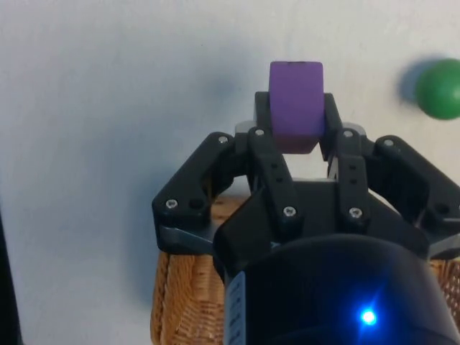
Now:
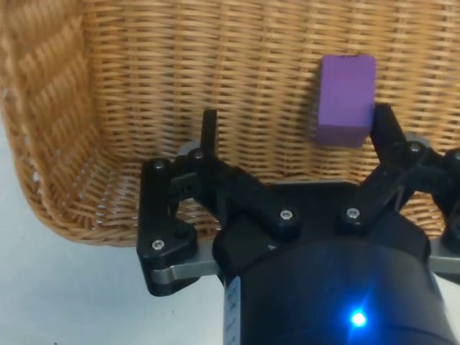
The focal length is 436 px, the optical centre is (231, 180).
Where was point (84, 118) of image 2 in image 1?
[186, 284]
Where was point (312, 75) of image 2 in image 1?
hidden
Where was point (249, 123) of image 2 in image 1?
hidden
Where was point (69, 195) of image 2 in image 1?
[173, 333]
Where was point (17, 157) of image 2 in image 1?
[154, 318]
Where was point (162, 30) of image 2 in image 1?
hidden
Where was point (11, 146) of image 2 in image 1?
[153, 313]
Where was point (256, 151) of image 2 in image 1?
hidden
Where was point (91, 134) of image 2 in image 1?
[187, 290]
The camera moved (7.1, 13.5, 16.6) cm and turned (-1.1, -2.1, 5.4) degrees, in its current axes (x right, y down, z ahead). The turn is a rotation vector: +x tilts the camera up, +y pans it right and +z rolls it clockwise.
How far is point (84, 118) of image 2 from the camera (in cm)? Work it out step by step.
In image 1: (186, 284)
Lens distortion: small
Without the rotation = (186, 284) rotated by (1.1, 2.1, -5.4) degrees = (212, 278)
Disparity in y = 278 − 118 = 160 px
Pixels from centre = 278 − 180 = 98 px
Depth = (focal length × move down − pixels from centre × move ahead) ÷ disparity = (436 × 13.5 − 98 × 16.6) ÷ 160 = (5886 − 1626.8) ÷ 160 = 4259.2 ÷ 160 = 26.6 cm
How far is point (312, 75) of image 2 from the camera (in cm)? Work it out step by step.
In image 1: hidden, so can't triangulate
Depth ≈ 26.3 cm
